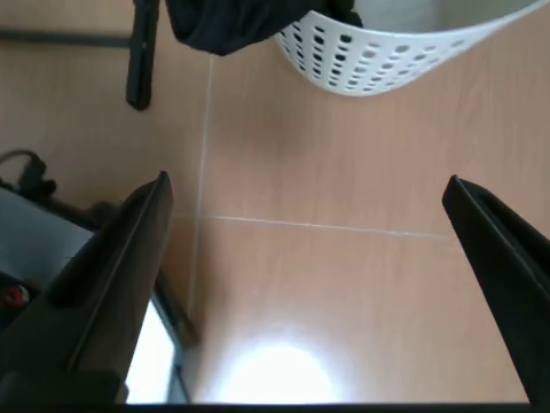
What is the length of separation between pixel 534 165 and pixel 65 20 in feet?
3.186

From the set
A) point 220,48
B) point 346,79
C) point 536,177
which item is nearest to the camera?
point 220,48

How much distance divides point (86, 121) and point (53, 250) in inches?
12.49

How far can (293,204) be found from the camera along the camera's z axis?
727 mm

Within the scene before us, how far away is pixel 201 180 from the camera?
2.405 feet

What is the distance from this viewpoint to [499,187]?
0.716 meters

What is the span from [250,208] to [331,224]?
0.528ft

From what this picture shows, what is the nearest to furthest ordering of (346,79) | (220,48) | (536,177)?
(220,48) → (346,79) → (536,177)

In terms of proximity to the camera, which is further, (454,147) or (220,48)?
(454,147)

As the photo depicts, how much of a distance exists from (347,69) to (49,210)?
0.473 m

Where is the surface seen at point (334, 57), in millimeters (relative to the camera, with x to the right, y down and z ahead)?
(83, -208, 522)

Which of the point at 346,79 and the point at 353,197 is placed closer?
the point at 346,79

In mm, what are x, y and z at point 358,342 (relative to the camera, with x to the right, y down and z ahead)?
(161, 262, 717)

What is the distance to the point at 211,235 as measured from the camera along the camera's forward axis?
0.729 metres

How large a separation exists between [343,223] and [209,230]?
0.855ft

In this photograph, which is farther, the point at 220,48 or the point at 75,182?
the point at 75,182

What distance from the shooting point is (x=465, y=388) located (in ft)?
2.335

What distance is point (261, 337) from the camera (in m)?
0.721

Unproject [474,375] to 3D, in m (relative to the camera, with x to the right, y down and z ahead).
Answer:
(0.389, 0.328, 0.712)

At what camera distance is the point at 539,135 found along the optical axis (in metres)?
0.715

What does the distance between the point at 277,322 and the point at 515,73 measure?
2.197 ft

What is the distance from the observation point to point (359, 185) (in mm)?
724

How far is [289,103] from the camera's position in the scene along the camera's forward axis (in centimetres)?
72.8
